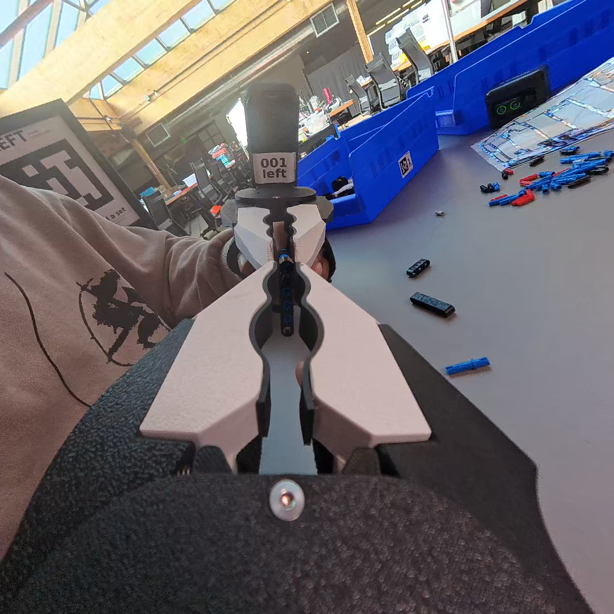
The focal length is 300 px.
- Distance of the black beam at (286, 302) from the lens in metres? Just the number.
= 0.15
- how far is the black beam at (286, 302) from point (415, 357) in real life
(in metres) Just the number.
= 0.08
- Guess how far point (422, 69) is from the lens. (in metres) Just the number.
= 2.94
- I'm wondering how far point (105, 330) is from point (359, 176). (in metres) Just the number.
= 0.36
